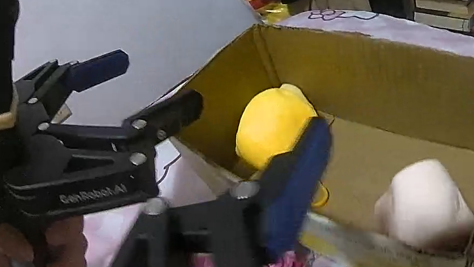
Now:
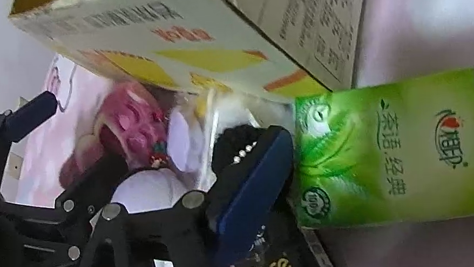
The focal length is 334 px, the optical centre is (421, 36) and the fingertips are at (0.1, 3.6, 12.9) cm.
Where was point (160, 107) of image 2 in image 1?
[298, 259]
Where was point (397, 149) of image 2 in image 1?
out of view
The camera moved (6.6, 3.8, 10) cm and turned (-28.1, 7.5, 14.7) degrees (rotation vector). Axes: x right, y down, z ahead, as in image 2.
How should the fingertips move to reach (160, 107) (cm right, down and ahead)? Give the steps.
In image 1: (298, 259)
Lens distortion: too large to triangulate
Estimated depth ≈ 15.4 cm
Right of the camera ≈ -15.9 cm
Down from the camera ≈ 4.3 cm
Offset = (right, down, depth) - fingertips = (-15.9, 4.3, 15.4) - (0.1, 3.6, 12.9) = (-16.0, 0.7, 2.5) cm
Between the fingers? no
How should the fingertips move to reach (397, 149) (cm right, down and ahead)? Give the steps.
In image 1: out of view, so can't triangulate
Estimated depth ≈ 10.7 cm
Right of the camera ≈ -0.8 cm
Down from the camera ≈ 3.8 cm
Offset = (right, down, depth) - fingertips = (-0.8, 3.8, 10.7) - (0.1, 3.6, 12.9) = (-0.9, 0.2, -2.2) cm
Between the fingers? yes
